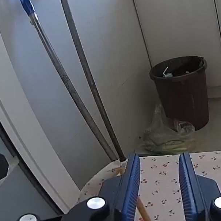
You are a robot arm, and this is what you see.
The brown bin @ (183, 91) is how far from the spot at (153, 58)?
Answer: 36.3 centimetres
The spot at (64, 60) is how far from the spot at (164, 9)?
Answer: 61.4 centimetres
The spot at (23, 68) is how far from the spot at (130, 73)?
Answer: 58.1 centimetres
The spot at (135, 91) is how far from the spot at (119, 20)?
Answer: 34.0 centimetres
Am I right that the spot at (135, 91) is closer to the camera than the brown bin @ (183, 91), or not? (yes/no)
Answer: no
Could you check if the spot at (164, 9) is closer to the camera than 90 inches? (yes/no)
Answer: yes
